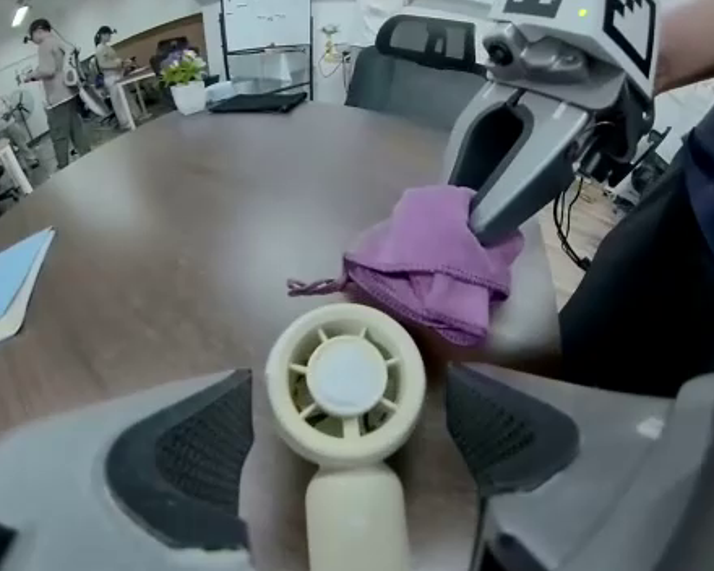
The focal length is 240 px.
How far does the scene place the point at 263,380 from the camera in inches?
5.19

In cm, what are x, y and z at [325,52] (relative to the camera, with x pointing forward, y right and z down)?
(175.9, -29.4, -226.9)

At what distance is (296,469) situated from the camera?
10.7cm

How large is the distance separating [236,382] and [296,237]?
5.78 inches

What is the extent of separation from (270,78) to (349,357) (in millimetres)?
3014

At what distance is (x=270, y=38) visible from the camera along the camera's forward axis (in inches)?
58.11

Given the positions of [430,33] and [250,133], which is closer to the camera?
[250,133]

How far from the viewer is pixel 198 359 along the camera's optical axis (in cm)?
13.2

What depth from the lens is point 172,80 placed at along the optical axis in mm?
339

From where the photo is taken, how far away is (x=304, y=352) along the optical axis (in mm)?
123

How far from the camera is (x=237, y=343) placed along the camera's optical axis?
0.142 m

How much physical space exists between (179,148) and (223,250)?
0.918 feet

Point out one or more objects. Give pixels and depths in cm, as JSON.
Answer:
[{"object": "small cream fan", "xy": [346, 383], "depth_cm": 10.6}]

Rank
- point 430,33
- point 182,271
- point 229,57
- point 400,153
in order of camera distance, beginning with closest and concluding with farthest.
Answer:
point 182,271 → point 400,153 → point 430,33 → point 229,57

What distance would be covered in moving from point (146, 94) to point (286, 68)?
2.721 metres

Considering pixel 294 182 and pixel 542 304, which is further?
pixel 294 182

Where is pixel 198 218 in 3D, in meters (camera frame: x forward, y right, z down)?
(0.205, -0.154, -0.062)

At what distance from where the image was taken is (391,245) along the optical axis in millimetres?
137
